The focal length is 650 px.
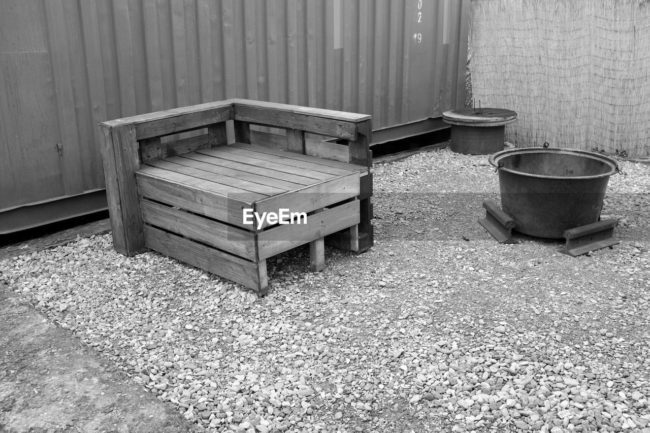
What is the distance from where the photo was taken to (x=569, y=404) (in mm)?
2879

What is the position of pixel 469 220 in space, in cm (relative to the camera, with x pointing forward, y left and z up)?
(537, -120, -3)

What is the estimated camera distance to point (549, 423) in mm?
2770

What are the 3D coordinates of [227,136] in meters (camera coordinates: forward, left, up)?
(5.49, 0.82, 0.67)

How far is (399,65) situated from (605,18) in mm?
2237

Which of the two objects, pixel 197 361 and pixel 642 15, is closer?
pixel 197 361

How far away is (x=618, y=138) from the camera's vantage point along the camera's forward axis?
7.16m

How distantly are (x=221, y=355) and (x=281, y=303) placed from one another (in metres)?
0.63

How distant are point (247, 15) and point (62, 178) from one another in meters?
2.16

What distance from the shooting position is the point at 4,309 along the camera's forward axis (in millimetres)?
3812

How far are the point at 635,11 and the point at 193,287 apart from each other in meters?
5.46

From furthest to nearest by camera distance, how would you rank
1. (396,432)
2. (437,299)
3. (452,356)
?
1. (437,299)
2. (452,356)
3. (396,432)

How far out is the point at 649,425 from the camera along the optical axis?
2.73 m

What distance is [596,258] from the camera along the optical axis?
4.51 metres

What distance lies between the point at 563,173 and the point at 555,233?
0.69 m

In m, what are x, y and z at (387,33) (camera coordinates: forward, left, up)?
(7.15, -0.68, 2.01)

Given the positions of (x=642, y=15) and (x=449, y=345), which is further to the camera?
(x=642, y=15)

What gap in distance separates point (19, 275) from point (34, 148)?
0.97 metres

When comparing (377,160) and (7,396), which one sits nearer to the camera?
(7,396)

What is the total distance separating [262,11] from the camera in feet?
19.3

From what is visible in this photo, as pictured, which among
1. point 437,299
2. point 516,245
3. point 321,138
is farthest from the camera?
point 321,138

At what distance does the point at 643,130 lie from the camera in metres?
7.04

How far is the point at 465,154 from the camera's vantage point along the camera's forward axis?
24.7ft
